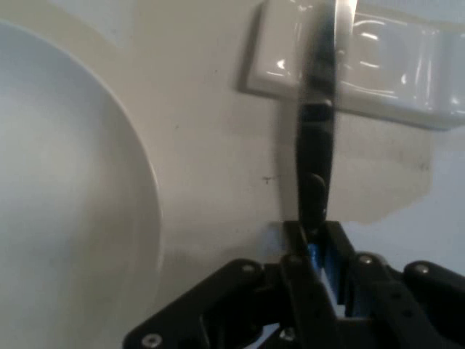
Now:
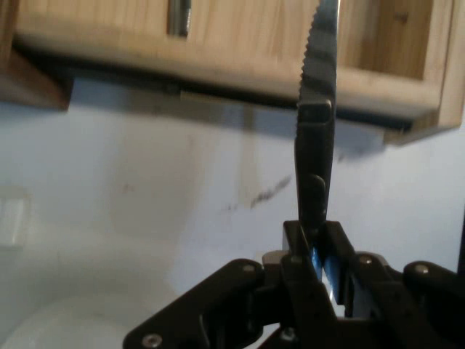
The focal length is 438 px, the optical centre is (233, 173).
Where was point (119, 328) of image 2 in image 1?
[10, 101]
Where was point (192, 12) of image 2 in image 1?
out of view
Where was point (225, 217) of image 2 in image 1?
out of view
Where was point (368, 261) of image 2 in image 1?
on the gripper
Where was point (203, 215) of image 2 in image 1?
out of view
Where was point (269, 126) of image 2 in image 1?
out of view
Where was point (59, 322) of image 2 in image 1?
out of view
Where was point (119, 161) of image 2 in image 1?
out of view
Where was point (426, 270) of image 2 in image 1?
on the gripper
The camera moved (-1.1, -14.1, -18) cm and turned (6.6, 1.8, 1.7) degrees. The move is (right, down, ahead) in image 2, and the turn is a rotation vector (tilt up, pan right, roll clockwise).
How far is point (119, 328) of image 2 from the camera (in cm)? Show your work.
Match in image 1: (10, 101)
Lens distortion: small
With the camera's turn undone = (10, 101) rotated by (-6.6, -1.8, -1.7) degrees = (-6, 158)
Disparity in y = 158 - 328 = -170 px
Pixels from centre = 158 - 173 = -15 px
Depth = (focal length * move down - pixels from centre * move ahead) / disparity = (438 * (-14.1) - (-15) * (-18)) / (-170) = (-6175.8 - 270) / (-170) = -6445.8 / (-170) = 37.9 cm
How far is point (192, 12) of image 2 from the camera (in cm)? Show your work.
Match in image 1: out of view, so can't triangulate
Estimated depth: about 39.1 cm
